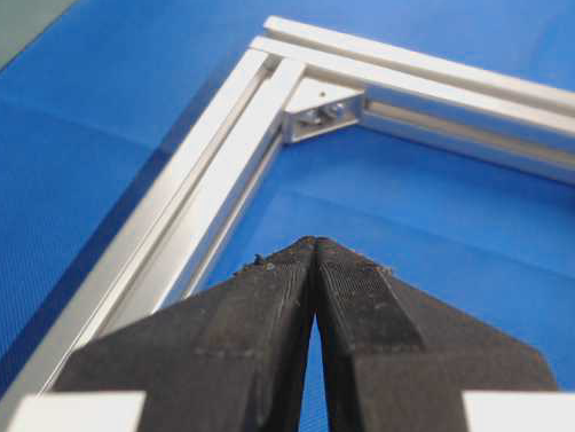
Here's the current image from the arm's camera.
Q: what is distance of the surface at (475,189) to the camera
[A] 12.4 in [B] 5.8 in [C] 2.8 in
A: A
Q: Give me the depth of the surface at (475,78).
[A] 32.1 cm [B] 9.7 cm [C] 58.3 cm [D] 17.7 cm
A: A
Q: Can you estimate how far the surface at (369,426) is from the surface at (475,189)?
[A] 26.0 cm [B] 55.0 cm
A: A
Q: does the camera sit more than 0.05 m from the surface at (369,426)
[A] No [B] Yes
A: B
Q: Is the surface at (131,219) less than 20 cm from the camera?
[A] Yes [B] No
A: B
